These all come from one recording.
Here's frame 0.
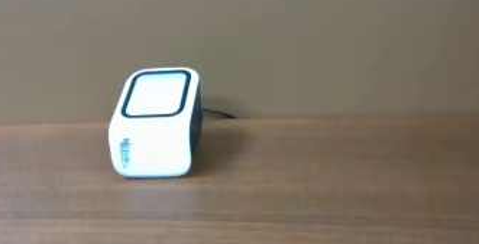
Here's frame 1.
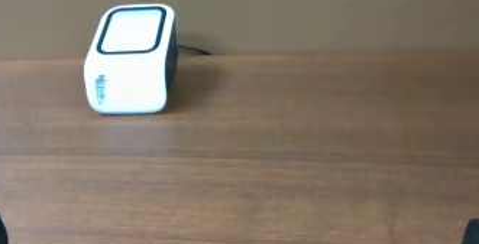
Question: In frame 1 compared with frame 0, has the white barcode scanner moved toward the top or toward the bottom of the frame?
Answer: toward the top

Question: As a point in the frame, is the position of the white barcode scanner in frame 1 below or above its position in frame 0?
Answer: above

